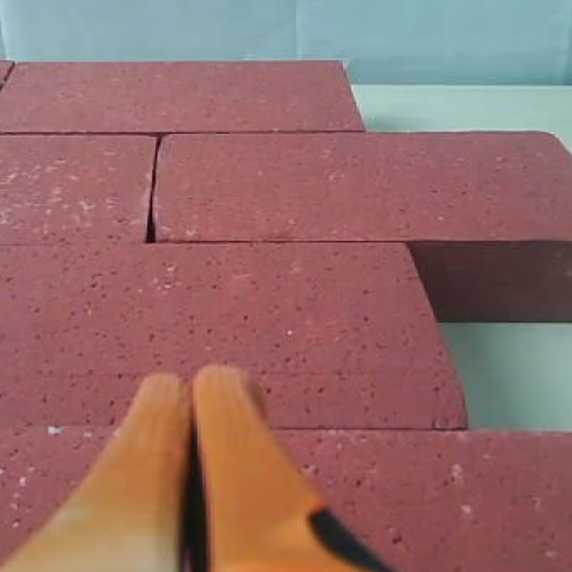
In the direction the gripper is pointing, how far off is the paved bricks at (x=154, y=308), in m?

Roughly 0.215 m ahead of the tips.

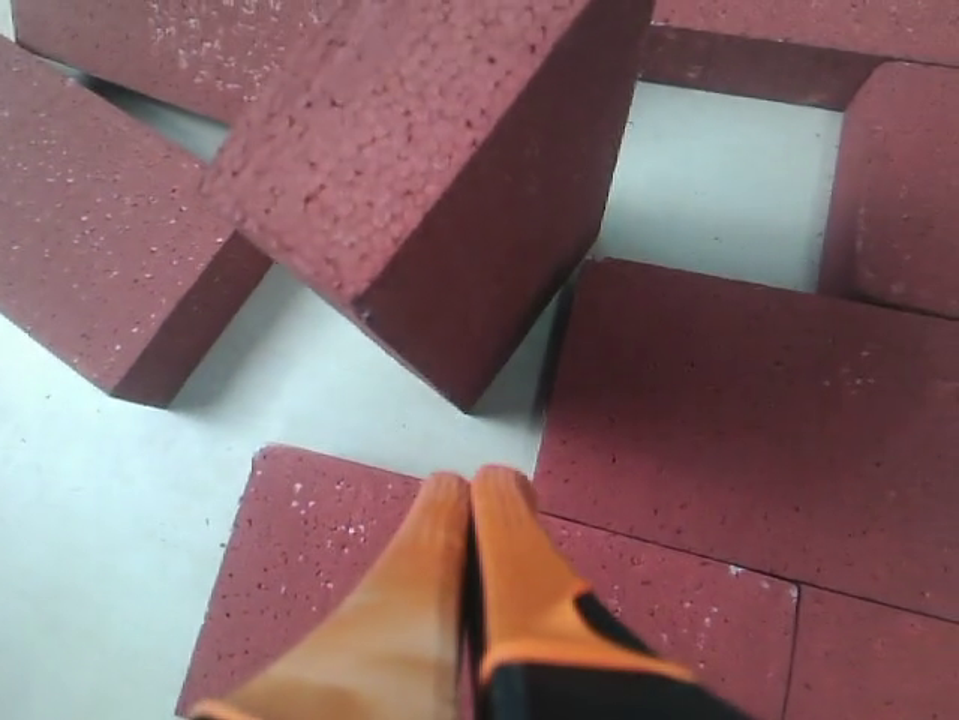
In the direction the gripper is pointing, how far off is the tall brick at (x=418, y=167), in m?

Roughly 0.043 m ahead of the tips.

